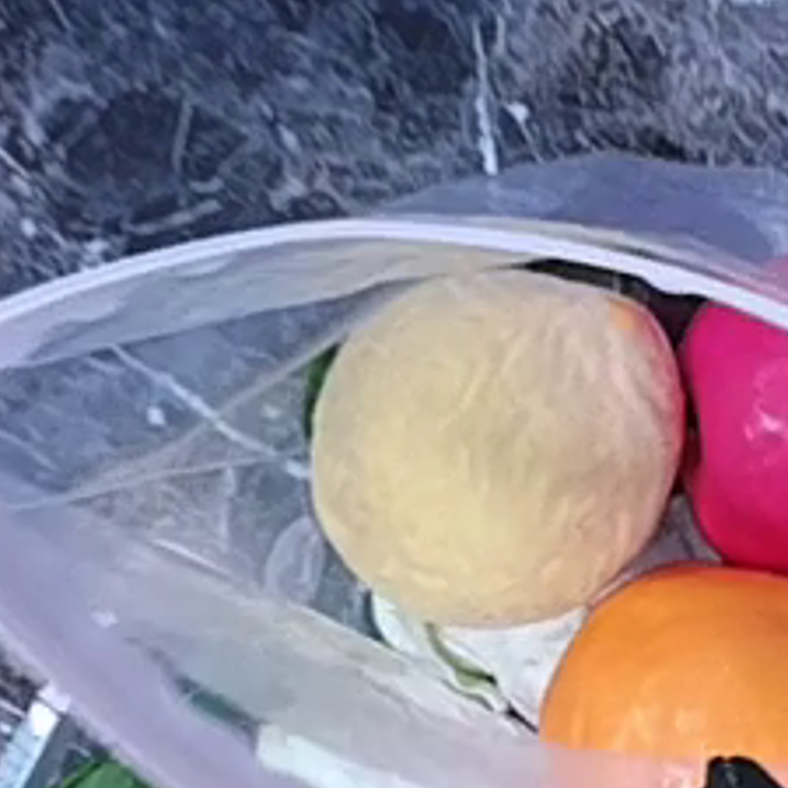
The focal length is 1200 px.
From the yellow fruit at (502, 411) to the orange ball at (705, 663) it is 6cm.
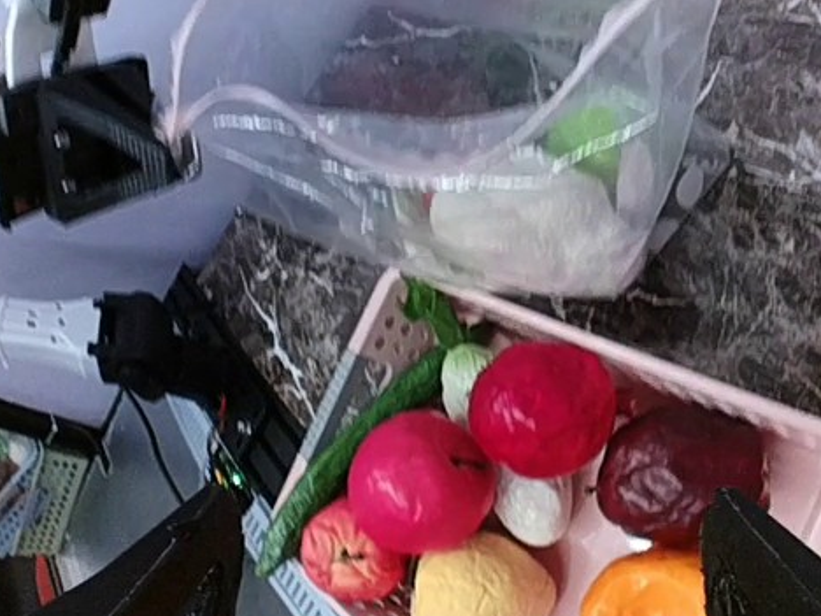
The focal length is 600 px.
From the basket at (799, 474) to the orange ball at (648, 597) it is 10cm.
